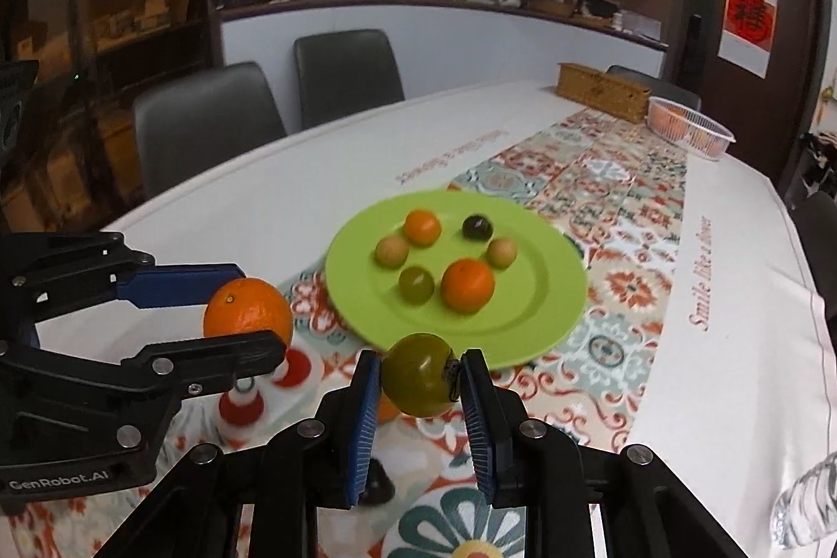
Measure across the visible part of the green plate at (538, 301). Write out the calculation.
Real span ~ 21.5 cm
Edges: (327, 253), (585, 299)
Apparent span = sqrt((585 - 327)**2 + (299 - 253)**2) = 262 px
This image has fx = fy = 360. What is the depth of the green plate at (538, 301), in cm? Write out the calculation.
Distance = focal length * real span / apparent span = 360 * 21.5 / 262 = 29.5 cm
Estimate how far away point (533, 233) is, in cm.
34.0
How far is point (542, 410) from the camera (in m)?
0.217
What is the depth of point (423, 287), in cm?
27.0
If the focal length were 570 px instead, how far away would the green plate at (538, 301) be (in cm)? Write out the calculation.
Distance = focal length * real span / apparent span = 570 * 21.5 / 262 = 46.8 cm
